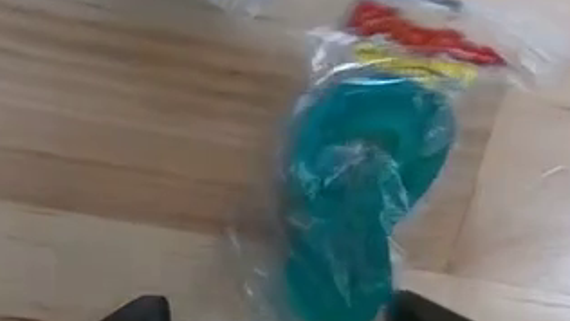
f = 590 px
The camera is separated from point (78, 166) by nine centimetres.
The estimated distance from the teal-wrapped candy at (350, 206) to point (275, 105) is two centimetres.
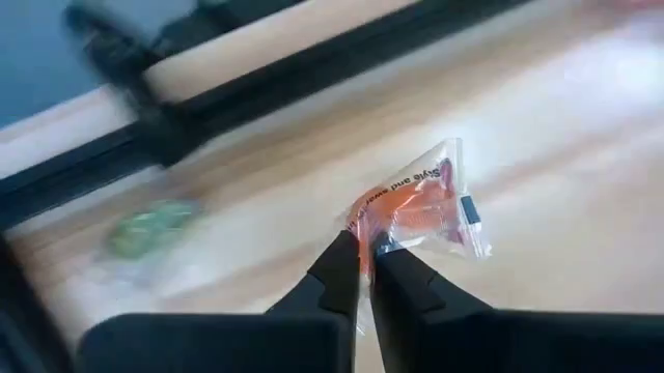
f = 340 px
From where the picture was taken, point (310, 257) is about nineteen centimetres away.
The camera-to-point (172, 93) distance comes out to seventeen centimetres.
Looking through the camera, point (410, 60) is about eighteen centimetres away.
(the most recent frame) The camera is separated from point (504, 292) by twenty-one centimetres.
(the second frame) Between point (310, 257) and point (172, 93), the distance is eleven centimetres.
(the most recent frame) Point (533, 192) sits twenty centimetres from the camera.
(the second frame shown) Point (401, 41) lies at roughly eighteen centimetres from the camera.
